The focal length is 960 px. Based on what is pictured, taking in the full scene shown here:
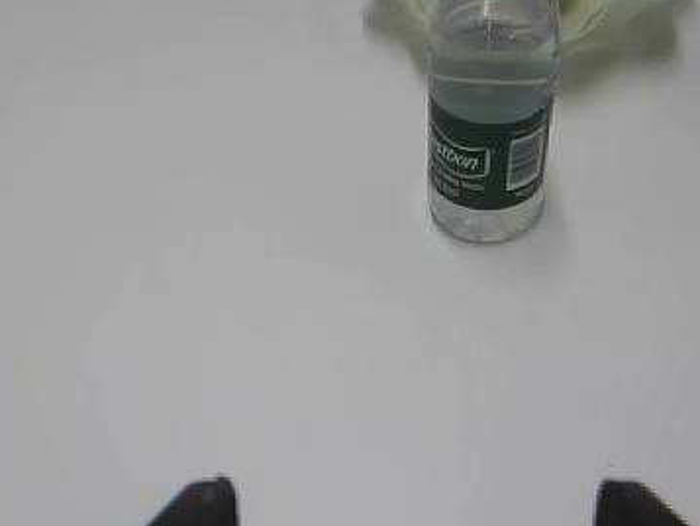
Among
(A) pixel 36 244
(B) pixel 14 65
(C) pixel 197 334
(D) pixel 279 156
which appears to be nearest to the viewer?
(C) pixel 197 334

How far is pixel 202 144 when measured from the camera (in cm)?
54.4

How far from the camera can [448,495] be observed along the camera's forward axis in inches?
15.15

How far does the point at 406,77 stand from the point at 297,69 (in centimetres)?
6.7

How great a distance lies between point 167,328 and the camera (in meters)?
0.45

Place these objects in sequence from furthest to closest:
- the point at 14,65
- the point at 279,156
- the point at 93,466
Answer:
the point at 14,65, the point at 279,156, the point at 93,466

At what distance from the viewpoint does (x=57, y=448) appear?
41.1 centimetres

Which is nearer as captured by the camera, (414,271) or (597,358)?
(597,358)

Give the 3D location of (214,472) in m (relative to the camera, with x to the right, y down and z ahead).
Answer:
(-0.056, 0.086, 0.399)

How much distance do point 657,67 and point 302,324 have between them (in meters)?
0.28

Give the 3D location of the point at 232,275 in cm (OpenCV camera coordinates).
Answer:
(-5.7, 0.6, 47.4)

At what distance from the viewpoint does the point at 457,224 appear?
47.4cm

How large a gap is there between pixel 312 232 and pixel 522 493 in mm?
177

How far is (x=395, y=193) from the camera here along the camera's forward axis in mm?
509

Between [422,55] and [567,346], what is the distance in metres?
0.23

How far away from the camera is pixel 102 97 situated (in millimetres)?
578

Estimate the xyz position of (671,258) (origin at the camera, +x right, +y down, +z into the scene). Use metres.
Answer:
(0.158, -0.002, 0.468)

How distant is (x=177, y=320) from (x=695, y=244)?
255 millimetres

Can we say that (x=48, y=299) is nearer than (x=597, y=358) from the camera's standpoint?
No

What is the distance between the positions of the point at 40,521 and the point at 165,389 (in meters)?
0.07

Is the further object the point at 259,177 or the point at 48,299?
the point at 259,177

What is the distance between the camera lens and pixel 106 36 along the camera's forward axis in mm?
622

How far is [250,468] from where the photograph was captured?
15.69 inches
